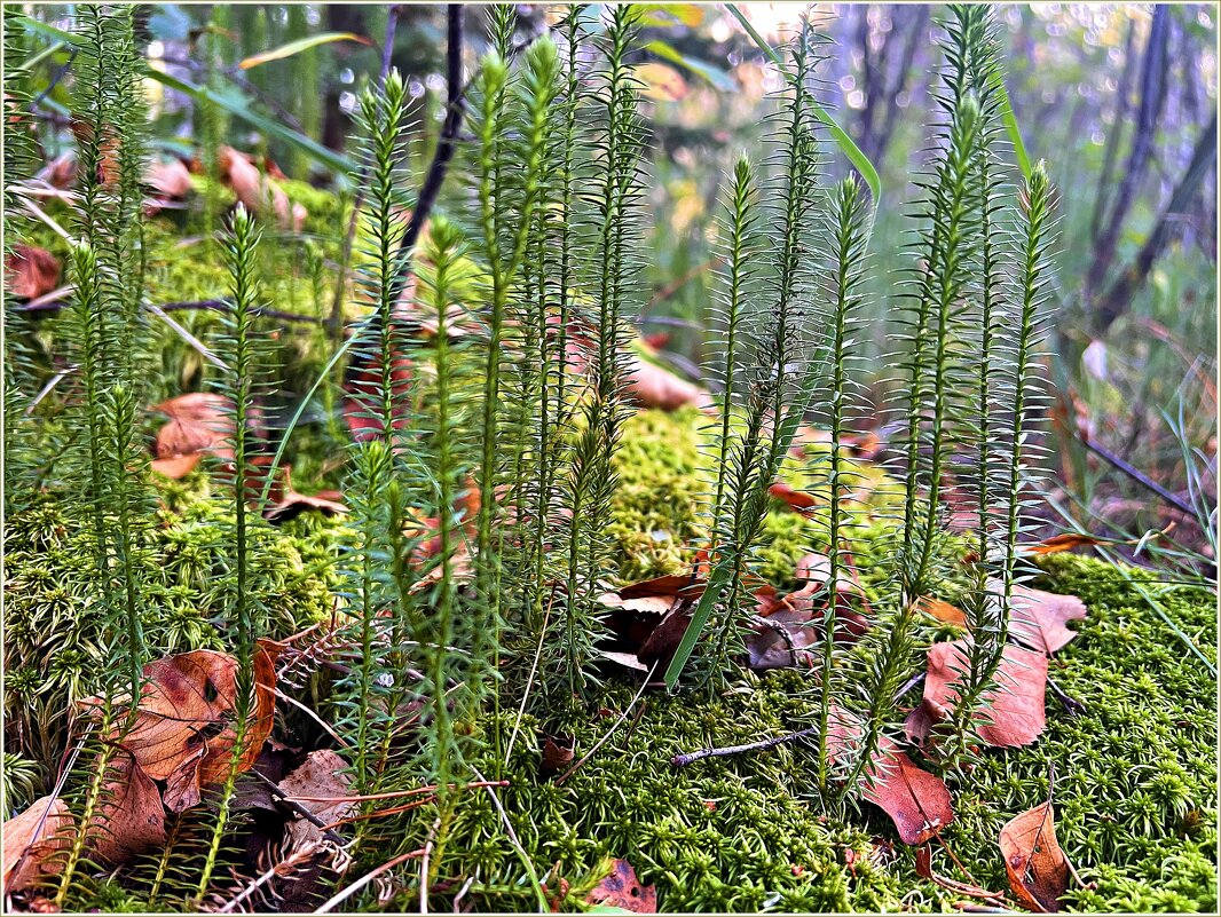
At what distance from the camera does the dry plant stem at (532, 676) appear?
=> Roughly 10.0 inches
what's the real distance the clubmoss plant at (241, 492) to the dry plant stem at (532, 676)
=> Roughly 3.4 inches
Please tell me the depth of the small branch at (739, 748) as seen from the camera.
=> Roughly 10.1 inches
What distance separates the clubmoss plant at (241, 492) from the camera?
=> Roughly 8.7 inches
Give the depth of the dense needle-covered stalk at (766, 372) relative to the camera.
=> Roughly 10.1 inches
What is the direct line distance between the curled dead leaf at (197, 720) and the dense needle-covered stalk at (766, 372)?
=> Roughly 6.7 inches
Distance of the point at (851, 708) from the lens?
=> Roughly 10.7 inches
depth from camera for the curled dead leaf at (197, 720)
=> Roughly 9.9 inches
